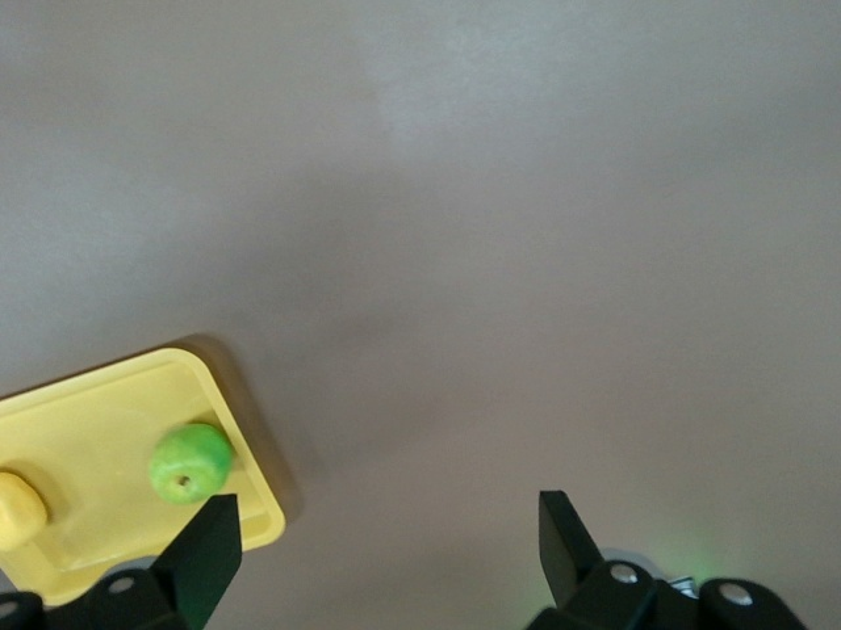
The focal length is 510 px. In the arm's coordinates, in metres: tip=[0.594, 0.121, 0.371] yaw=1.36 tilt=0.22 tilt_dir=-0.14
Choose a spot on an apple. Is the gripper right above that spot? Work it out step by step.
Apple: at (191, 462)
Where the gripper would land: (402, 254)
Gap right in the image ~ -0.219 m
Gap up in the image ~ -0.197 m
Image right, in the arm's axes = (cos(yaw), sin(yaw)) = (cos(1.36), sin(1.36)) = (0.209, 0.978)
Image up, in the arm's axes = (-sin(yaw), cos(yaw)) = (-0.978, 0.209)
Move = gap right * image right + gap up * image up = -0.219 * (0.209, 0.978) + (-0.197) * (-0.978, 0.209) = (0.147, -0.255) m
New position = tip + move = (0.594, 0.121) + (0.147, -0.255) = (0.741, -0.134) m
Length of the move = sqrt(0.147**2 + (-0.255)**2) = 0.294 m
Lined up (within 0.02 m)? 0.294 >= 0.02, so no
